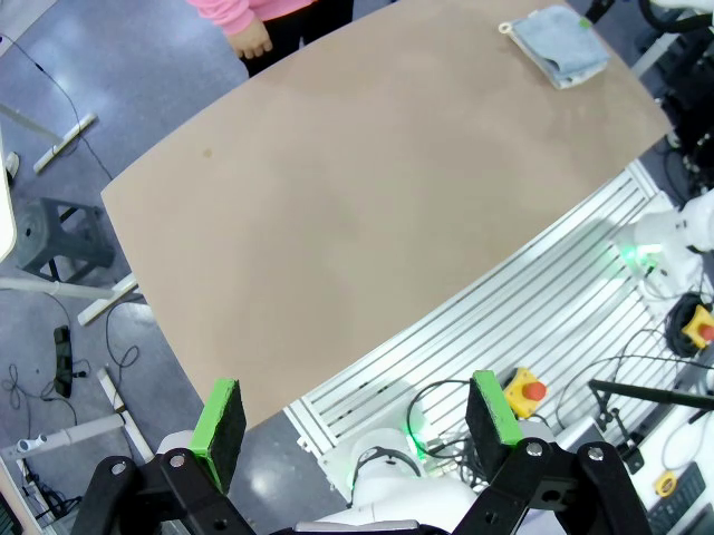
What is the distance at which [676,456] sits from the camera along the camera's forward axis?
698mm

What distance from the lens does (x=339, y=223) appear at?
72.1cm

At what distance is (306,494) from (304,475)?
3.56 inches

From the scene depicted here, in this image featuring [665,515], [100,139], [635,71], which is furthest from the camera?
[100,139]

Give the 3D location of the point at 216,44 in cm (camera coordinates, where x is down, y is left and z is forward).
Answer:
(-120.0, 71.8, 178.0)

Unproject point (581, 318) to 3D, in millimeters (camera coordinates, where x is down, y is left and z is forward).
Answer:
(95, -506, 808)

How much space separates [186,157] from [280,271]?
0.317 m

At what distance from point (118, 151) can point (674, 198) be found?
2.821 metres

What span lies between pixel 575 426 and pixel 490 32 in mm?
874

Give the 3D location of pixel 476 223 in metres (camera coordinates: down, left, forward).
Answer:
(-0.094, -0.219, 0.707)

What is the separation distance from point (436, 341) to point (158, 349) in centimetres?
131.0

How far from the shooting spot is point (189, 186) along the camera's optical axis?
748mm

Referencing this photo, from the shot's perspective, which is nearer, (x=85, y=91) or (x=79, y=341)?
(x=79, y=341)

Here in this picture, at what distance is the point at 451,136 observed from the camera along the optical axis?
72.9 cm

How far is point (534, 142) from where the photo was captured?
720 millimetres

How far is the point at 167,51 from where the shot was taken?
179.7cm

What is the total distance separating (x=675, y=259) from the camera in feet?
2.284

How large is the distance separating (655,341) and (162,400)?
1.811 meters

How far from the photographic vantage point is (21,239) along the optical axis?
4.232ft

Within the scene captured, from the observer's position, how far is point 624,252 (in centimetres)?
80.9

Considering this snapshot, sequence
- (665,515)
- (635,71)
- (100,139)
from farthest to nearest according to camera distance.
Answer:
(100,139), (635,71), (665,515)

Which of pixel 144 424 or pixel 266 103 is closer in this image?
pixel 266 103

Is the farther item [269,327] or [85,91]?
[85,91]
